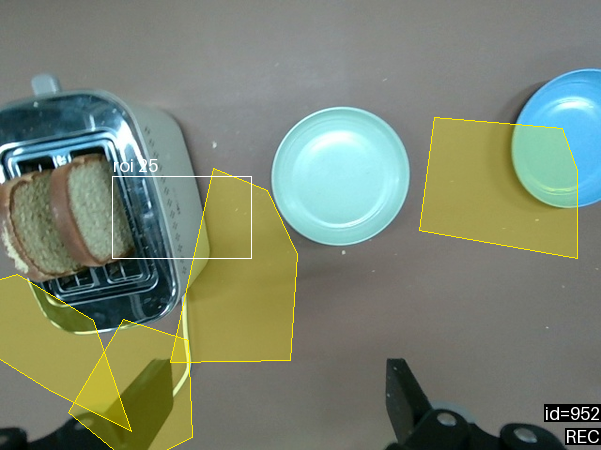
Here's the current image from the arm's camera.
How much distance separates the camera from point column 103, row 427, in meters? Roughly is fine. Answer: approx. 0.10 m
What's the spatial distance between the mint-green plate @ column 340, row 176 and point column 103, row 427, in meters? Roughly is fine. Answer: approx. 0.47 m
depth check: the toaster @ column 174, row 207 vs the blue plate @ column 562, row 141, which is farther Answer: the blue plate
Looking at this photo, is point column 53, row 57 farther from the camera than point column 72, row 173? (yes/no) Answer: yes
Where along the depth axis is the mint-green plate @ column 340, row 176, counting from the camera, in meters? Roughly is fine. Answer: approx. 0.54 m
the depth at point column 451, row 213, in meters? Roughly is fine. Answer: approx. 0.57 m
